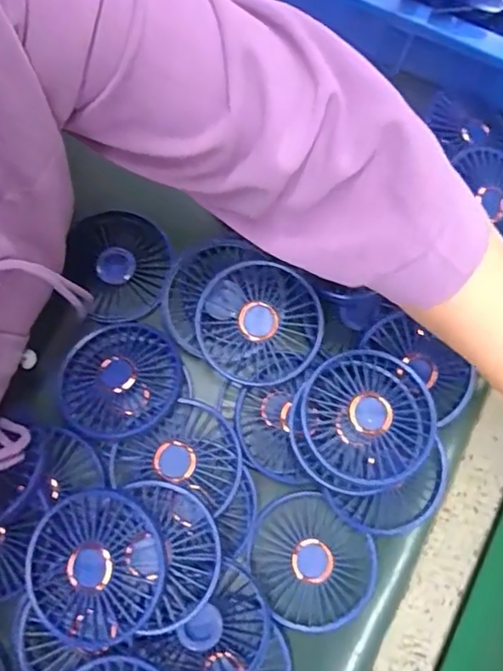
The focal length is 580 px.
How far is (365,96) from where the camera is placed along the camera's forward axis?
0.890 feet

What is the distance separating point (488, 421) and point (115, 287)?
29.2cm

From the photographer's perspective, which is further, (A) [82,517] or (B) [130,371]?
(B) [130,371]

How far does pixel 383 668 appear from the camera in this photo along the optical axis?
0.398m

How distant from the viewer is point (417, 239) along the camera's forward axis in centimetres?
29.2

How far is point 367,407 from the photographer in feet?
1.245

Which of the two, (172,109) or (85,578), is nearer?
(172,109)

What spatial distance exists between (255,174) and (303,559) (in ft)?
0.862

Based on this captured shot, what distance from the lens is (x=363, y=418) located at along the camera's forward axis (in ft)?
1.242

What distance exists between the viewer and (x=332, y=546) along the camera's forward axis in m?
0.410

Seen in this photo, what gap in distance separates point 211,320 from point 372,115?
7.69 inches

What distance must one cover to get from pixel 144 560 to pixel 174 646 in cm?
6.5

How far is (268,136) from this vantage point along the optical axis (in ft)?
0.850

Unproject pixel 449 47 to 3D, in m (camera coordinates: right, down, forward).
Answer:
(0.146, -0.213, 0.425)

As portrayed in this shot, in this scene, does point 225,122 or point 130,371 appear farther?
point 130,371

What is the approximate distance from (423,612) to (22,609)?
0.860ft

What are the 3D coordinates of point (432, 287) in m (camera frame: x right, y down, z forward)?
(0.095, -0.026, 0.309)

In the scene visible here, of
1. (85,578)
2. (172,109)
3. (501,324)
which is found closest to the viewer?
(172,109)

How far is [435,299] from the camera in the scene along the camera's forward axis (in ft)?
1.032

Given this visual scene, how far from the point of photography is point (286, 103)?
0.838 feet

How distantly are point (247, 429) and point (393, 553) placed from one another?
130 mm

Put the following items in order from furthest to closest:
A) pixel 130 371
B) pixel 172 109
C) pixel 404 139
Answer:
pixel 130 371 → pixel 404 139 → pixel 172 109

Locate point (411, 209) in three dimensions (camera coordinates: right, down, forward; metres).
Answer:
(0.078, -0.062, 0.285)
